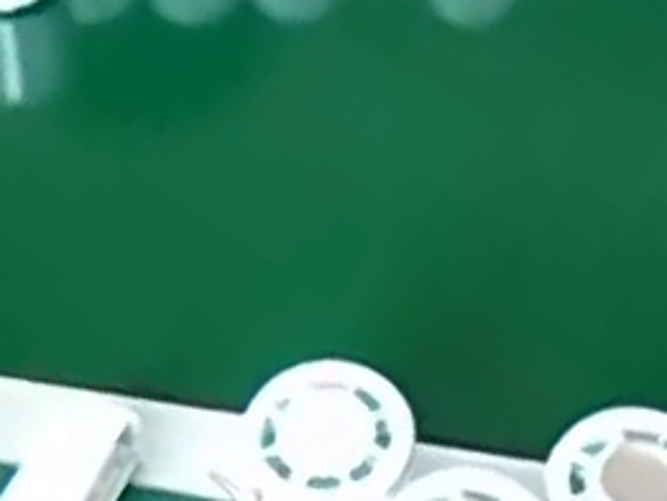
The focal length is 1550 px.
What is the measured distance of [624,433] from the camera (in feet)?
1.699

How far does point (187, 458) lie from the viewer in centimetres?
59.3

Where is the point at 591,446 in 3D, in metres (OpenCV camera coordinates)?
(0.086, 0.065, 0.515)

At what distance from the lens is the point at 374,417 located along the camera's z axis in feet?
1.731

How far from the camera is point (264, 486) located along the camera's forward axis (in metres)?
0.518

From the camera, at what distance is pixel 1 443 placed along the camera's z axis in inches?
23.60

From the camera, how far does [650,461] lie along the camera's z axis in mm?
510

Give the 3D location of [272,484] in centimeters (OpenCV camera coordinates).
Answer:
(-2.1, 7.8, 51.6)

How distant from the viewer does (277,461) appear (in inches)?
20.48

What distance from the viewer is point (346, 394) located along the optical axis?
0.534 metres

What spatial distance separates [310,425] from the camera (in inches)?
20.72
